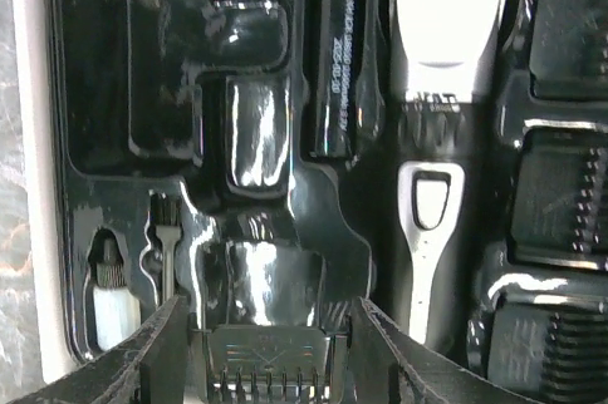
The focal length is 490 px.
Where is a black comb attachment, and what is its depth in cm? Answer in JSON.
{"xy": [589, 212], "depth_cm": 17.4}
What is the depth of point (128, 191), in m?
0.214
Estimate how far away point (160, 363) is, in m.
0.097
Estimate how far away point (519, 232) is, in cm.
18.2
